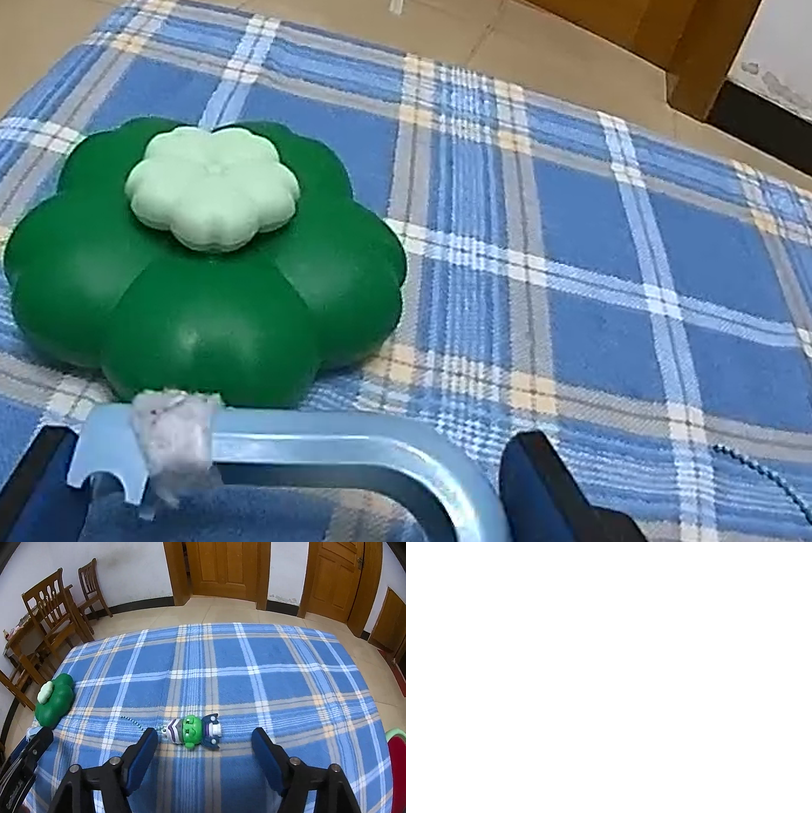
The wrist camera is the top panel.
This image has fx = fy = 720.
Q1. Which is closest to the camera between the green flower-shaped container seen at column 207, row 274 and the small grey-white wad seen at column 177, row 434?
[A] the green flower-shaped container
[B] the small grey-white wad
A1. B

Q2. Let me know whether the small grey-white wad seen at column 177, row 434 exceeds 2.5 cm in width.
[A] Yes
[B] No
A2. B

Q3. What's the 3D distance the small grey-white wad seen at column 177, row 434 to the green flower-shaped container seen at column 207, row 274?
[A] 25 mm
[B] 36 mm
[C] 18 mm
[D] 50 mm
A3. D

